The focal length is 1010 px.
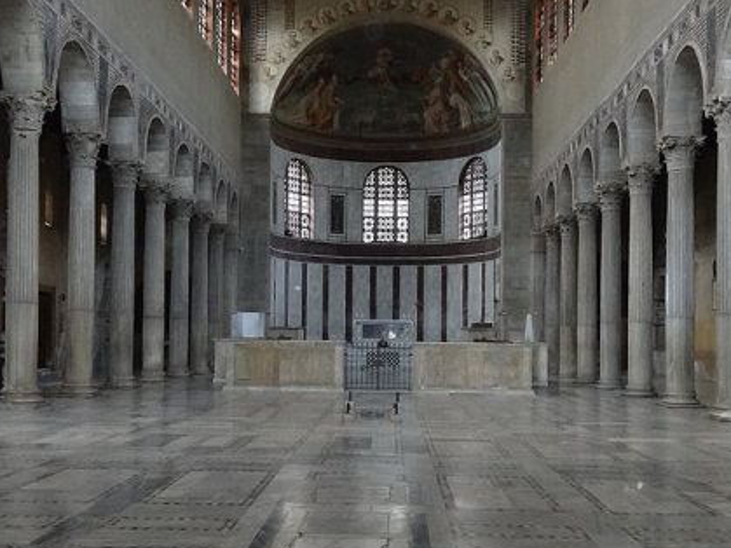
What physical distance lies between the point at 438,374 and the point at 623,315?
13.6 m

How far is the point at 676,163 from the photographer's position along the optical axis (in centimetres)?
1982

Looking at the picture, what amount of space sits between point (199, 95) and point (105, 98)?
10305 mm

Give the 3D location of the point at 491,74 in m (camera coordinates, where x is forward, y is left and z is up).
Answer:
(39.55, -4.88, 7.75)

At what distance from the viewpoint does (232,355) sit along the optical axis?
79.1 ft

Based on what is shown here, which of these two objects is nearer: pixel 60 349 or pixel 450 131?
pixel 60 349

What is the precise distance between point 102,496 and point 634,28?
59.8ft

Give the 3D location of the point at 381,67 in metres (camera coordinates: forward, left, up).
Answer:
(45.42, -0.70, 9.22)

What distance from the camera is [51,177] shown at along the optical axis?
30662 mm

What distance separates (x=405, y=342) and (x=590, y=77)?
1789cm

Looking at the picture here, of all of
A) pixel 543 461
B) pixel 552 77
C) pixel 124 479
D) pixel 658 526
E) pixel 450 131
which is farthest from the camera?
pixel 450 131

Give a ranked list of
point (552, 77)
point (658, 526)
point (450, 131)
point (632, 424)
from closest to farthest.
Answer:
1. point (658, 526)
2. point (632, 424)
3. point (552, 77)
4. point (450, 131)

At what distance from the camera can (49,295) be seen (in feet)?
100

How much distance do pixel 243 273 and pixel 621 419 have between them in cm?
2521

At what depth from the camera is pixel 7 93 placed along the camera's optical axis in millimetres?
17823

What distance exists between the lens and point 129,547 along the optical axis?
21.0 ft

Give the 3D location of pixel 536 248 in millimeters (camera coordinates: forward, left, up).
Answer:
(37902, -6403, 938)

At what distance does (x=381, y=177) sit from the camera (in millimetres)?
49401

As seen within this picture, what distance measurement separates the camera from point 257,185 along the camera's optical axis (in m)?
40.3

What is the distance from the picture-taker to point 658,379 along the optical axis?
102 feet

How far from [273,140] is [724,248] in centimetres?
2776

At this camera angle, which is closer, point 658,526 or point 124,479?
point 658,526

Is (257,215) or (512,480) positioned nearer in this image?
(512,480)
